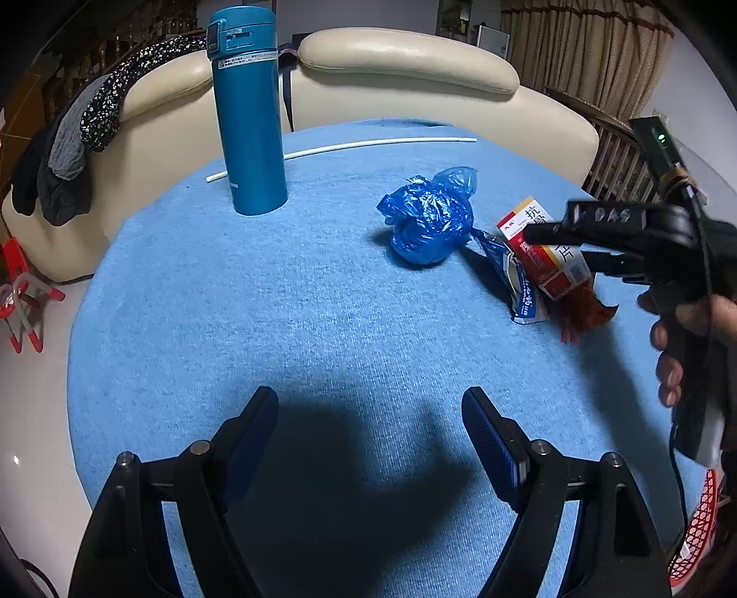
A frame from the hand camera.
> Find a thin white rod. Give the pixel, then the depth in cm.
[368, 143], 42.7 centimetres
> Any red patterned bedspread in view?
no
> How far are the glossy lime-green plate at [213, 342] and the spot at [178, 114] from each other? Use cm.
I don't see a glossy lime-green plate.
> Checking: how far is the teal thermos from my camera right now? Use cm.
roughly 19.4 centimetres
> Is a blue tablecloth in the frame?
yes
> For this image, determine the depth of the spot at [390, 420]. Use cm.
roughly 15.4 centimetres
